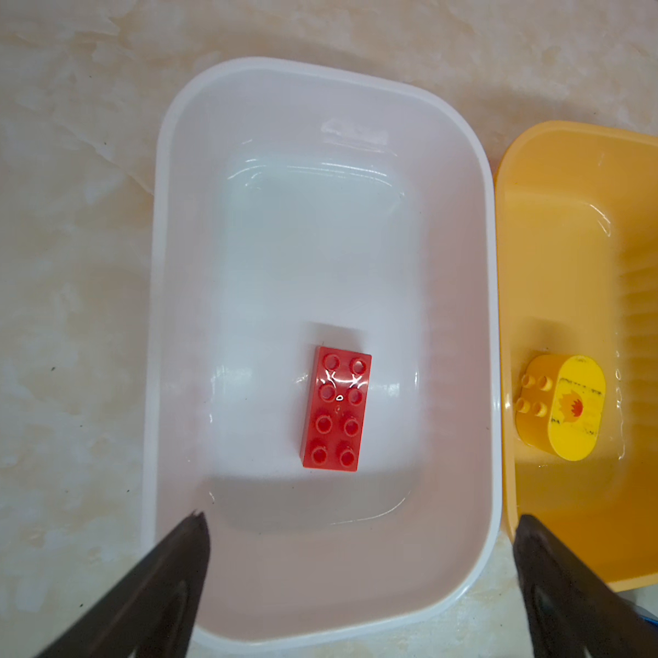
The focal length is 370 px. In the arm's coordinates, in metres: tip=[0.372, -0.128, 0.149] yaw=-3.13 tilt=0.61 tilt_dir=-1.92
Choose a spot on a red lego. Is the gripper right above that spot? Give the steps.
Red lego: at (330, 440)
Where the gripper would land: (307, 441)
Gap right in the picture ≈ 0.013 m
Gap up in the picture ≈ 0.000 m
Picture right, in the arm's axes = (cos(yaw), sin(yaw)) = (cos(-3.13), sin(-3.13)) = (-1.000, -0.012)
Picture up, in the arm's axes = (-sin(yaw), cos(yaw)) = (0.012, -1.000)
Move = gap right · picture right + gap up · picture up = 0.013 · (-1.000, -0.012) + 0.000 · (0.012, -1.000) = (-0.013, 0.000) m
Goal = tip + move = (0.372, -0.128) + (-0.013, 0.000) = (0.359, -0.128) m
Distance to move = √((-0.013)² + 0.000²) = 0.013 m
Lined up (within 0.02 m)? 0.013 < 0.02, so yes
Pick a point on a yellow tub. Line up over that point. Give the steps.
Yellow tub: at (607, 231)
Where the gripper would land: (307, 441)
Gap right in the picture ≈ 0.236 m
Gap up in the picture ≈ 0.135 m
Picture right, in the arm's axes = (cos(yaw), sin(yaw)) = (cos(-3.13), sin(-3.13)) = (-1.000, -0.012)
Picture up, in the arm's axes = (-sin(yaw), cos(yaw)) = (0.012, -1.000)
Move = gap right · picture right + gap up · picture up = 0.236 · (-1.000, -0.012) + 0.135 · (0.012, -1.000) = (-0.234, -0.138) m
Goal = tip + move = (0.372, -0.128) + (-0.234, -0.138) = (0.138, -0.266) m
Distance to move = √((-0.234)² + (-0.138)²) = 0.272 m
Lined up before the move (within 0.02 m)? 0.272 ≥ 0.02, so no
